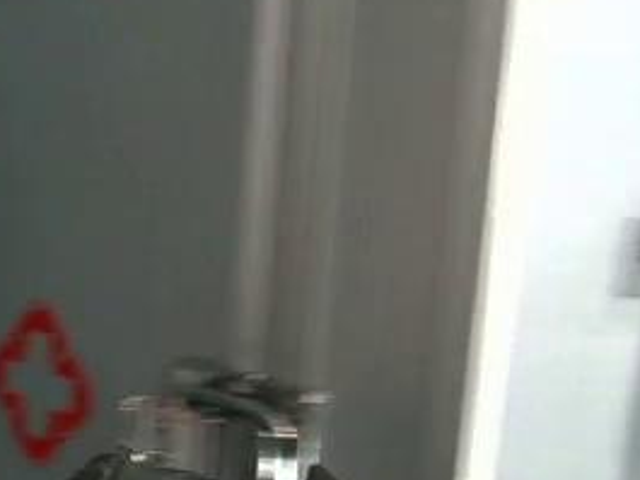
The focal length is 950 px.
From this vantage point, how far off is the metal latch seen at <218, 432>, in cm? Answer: 18.0 cm
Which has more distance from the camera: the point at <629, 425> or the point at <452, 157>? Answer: The point at <629, 425>
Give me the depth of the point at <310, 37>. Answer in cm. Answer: 17.5 cm
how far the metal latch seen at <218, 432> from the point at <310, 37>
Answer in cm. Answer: 7.5 cm
